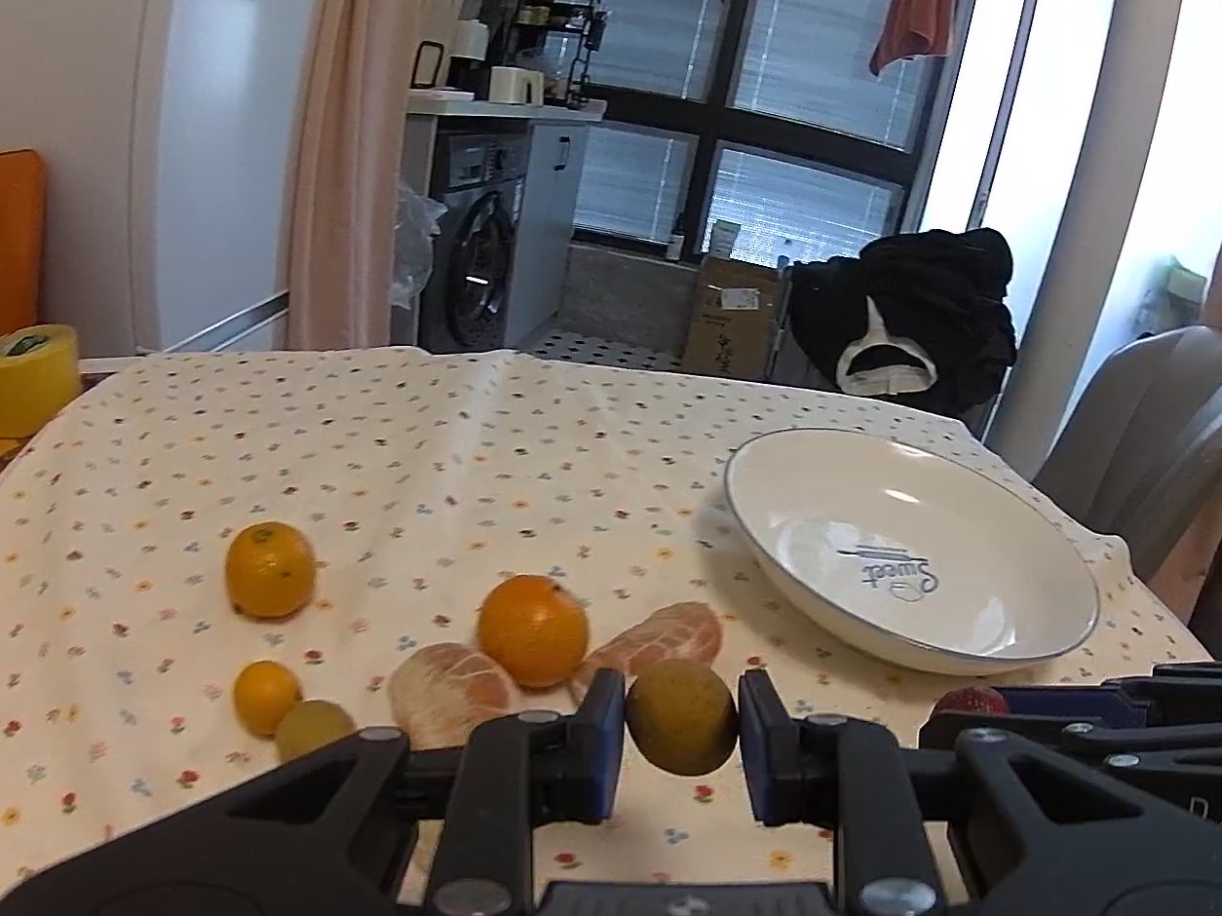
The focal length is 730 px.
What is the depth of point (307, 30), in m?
0.822
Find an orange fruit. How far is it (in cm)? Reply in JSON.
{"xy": [533, 627], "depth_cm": 25.0}
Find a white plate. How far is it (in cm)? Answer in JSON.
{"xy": [912, 555], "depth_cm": 39.5}
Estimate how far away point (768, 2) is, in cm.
226.2
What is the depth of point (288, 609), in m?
0.256
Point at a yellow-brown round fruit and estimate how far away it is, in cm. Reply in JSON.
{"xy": [679, 701], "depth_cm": 13.3}
